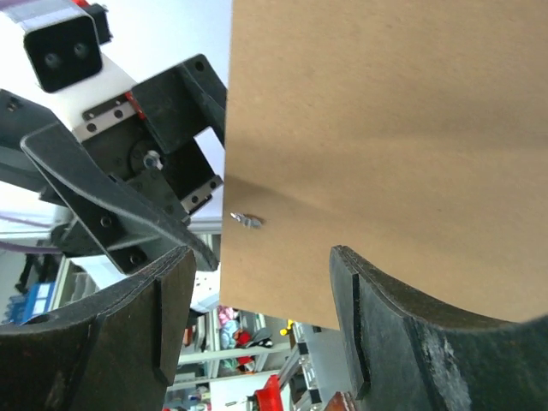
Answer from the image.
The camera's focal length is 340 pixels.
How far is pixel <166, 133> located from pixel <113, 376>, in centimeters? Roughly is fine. 19 cm
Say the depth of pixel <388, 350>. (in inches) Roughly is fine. 3 in
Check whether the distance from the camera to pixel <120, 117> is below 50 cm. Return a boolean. true
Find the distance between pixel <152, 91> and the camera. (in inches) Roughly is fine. 9 in
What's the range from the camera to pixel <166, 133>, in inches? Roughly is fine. 9 in
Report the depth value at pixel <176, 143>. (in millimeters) 241 mm
